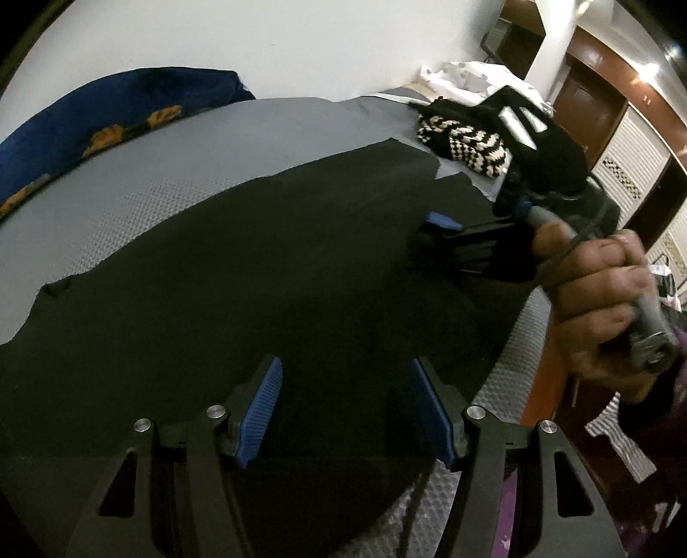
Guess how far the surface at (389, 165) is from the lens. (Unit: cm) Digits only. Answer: 30
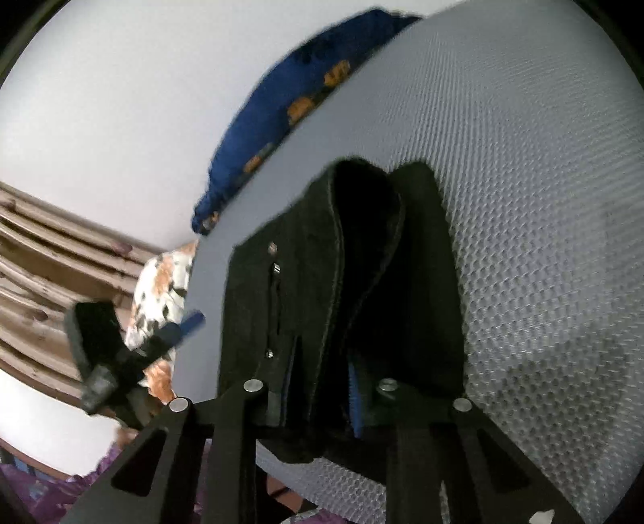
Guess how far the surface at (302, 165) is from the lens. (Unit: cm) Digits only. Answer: 34
